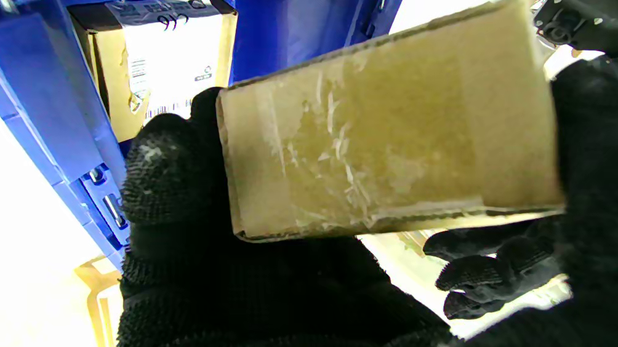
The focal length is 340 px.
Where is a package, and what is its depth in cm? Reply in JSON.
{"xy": [392, 136], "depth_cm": 7.8}
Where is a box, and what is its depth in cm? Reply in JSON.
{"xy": [99, 29], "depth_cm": 21.1}
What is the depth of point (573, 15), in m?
0.213
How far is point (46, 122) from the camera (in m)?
0.108
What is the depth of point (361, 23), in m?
0.237
